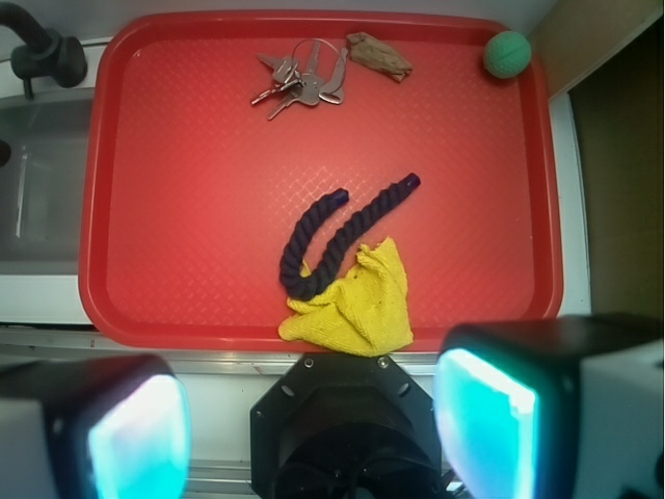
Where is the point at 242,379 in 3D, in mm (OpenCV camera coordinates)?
(-61, 104, 283)

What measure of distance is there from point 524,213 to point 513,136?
0.072 m

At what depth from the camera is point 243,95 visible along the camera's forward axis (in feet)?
0.999

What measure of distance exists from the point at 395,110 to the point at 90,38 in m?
0.305

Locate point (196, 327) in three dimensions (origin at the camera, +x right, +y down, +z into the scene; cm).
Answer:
(-9.9, 6.1, 28.4)

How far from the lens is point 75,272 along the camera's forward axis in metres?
0.291

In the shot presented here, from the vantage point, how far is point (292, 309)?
0.282m

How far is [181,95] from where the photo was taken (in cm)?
30.4

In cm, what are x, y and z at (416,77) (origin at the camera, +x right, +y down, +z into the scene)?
(9.2, -16.3, 30.8)

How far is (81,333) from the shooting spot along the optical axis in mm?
286

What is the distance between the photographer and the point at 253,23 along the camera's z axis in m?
0.299

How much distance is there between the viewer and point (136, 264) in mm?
291

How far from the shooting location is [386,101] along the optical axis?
1.002ft

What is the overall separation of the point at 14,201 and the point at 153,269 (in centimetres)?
15.8

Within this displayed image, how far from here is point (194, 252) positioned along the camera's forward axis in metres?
0.292

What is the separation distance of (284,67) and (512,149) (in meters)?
0.218

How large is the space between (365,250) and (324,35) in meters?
0.204

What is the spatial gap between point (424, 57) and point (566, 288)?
0.247m
